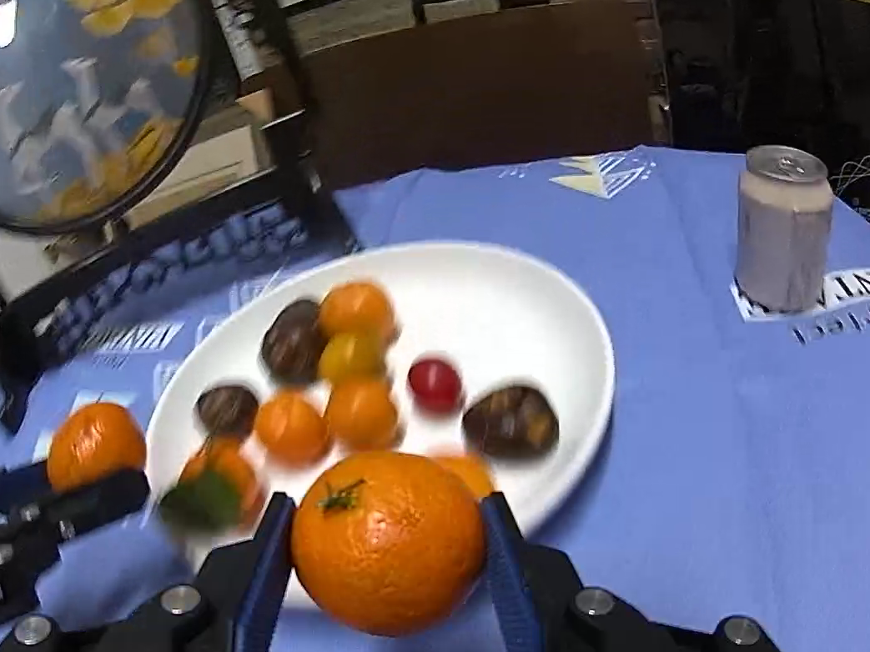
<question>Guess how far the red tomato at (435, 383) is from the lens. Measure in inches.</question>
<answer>Around 9.9 in</answer>
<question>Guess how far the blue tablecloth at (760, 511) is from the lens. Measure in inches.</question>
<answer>Around 6.7 in</answer>
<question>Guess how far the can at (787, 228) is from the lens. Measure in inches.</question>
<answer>Around 8.3 in</answer>
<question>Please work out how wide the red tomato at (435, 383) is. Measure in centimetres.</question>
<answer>Around 2.6 cm</answer>
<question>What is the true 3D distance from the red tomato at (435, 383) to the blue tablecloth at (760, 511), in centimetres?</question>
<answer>Around 16.6 cm</answer>
